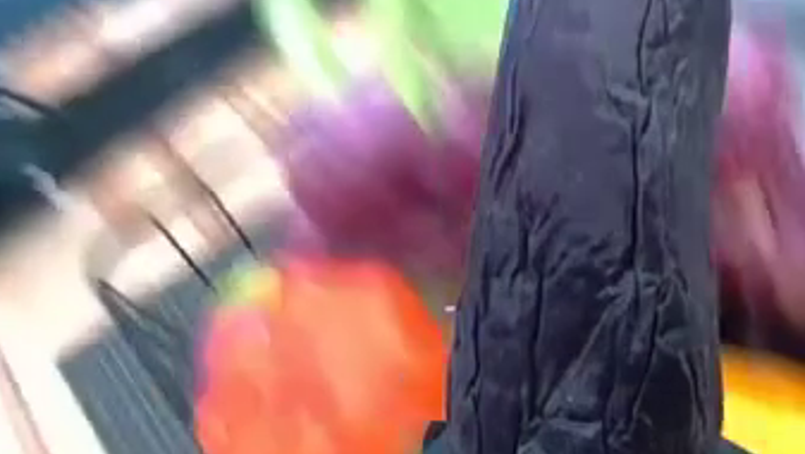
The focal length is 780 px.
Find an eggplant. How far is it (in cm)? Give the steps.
Location: (603, 268)
Edges: (460, 310), (716, 318)
Size in pixels = sqrt((716 - 460)^2 + (318 - 310)^2) = 256 px
Physical size: about 2.7 cm
Depth = focal length * physical size / size in pixels = 780 * 2.7 / 256 = 8.2 cm
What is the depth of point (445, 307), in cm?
22.7
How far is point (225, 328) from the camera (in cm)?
21.9
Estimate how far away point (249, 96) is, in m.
0.552
